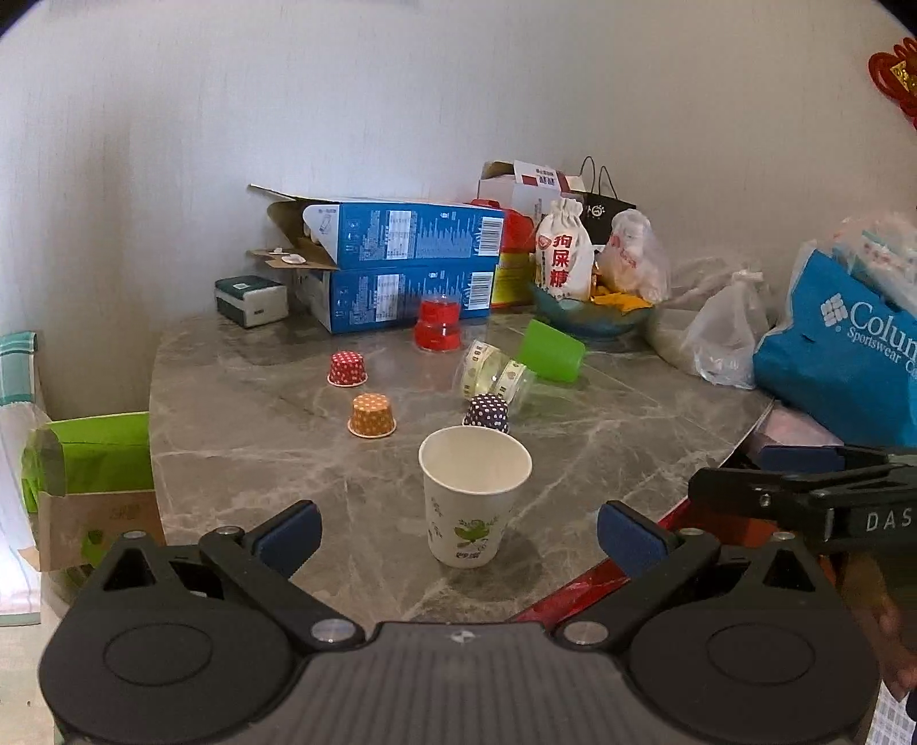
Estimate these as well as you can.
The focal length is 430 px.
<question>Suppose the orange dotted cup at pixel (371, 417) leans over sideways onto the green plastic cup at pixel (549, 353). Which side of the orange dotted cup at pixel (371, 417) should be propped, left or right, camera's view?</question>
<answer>right</answer>
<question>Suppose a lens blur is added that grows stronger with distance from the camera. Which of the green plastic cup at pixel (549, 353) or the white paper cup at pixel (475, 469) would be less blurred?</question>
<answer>the white paper cup</answer>
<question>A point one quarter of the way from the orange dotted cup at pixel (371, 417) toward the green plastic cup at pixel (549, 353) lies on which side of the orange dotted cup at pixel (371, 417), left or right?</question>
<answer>right</answer>
